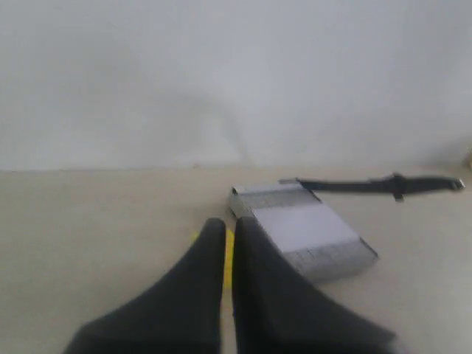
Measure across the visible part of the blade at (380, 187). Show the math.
True size ≈ 27.7 cm
Edge pixels: (303, 187), (464, 187)
Apparent size = 464 − 303 = 161 px
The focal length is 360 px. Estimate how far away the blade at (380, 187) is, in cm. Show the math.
Distance from the camera = focal length × true size / apparent size = 360 × 27.7 / 161 = 61.9 cm
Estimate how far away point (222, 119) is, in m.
0.76
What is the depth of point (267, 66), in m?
0.72
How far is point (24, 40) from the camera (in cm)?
52.9
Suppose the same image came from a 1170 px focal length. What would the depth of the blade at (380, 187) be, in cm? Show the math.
Distance from the camera = focal length × true size / apparent size = 1170 × 27.7 / 161 = 201.3 cm
